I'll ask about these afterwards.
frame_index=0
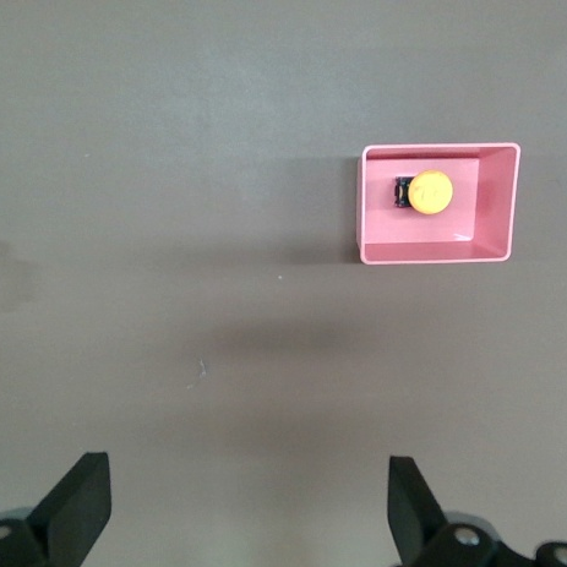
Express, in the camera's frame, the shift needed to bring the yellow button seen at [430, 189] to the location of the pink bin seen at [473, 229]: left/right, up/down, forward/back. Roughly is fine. 7 cm right; 2 cm down; 9 cm forward
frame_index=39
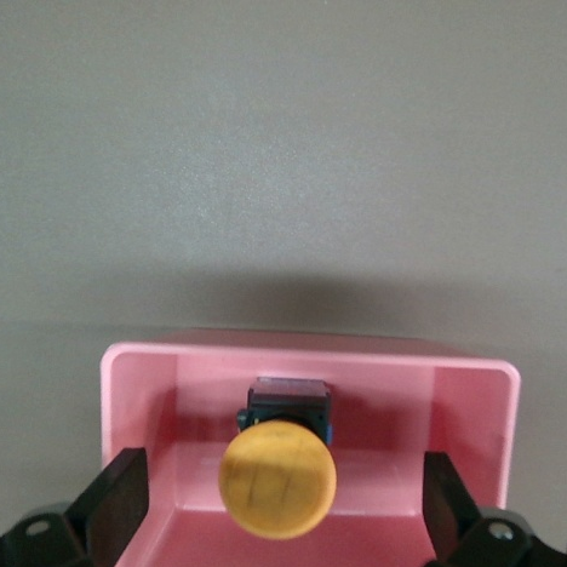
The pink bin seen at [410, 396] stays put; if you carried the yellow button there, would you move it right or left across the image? right
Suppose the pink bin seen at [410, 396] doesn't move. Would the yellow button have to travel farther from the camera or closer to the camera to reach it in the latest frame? farther
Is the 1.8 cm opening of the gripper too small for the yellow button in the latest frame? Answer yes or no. yes
